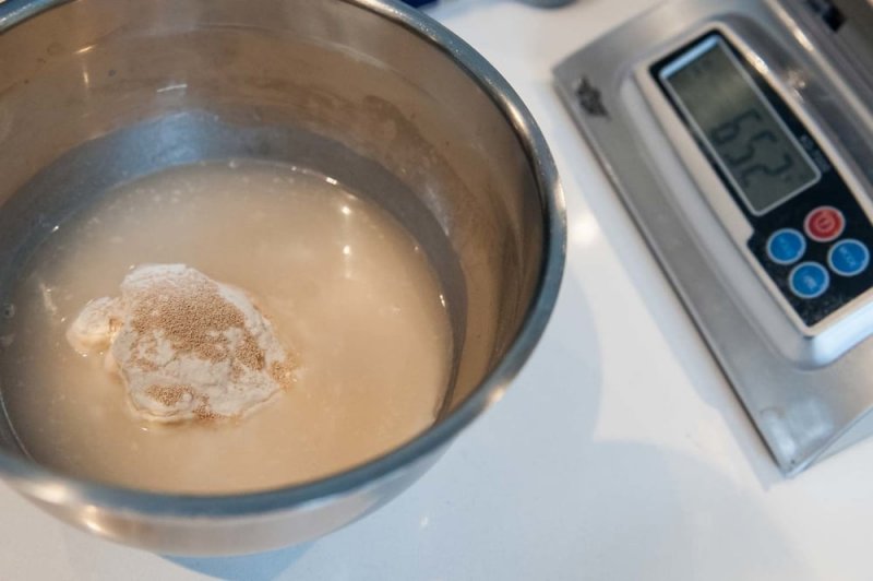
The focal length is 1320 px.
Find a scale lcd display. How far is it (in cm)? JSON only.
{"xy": [738, 125], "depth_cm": 50.7}
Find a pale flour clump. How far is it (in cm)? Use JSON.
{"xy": [184, 345], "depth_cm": 46.1}
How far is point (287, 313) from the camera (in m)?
0.49
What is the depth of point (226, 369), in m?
0.46
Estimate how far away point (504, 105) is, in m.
0.43
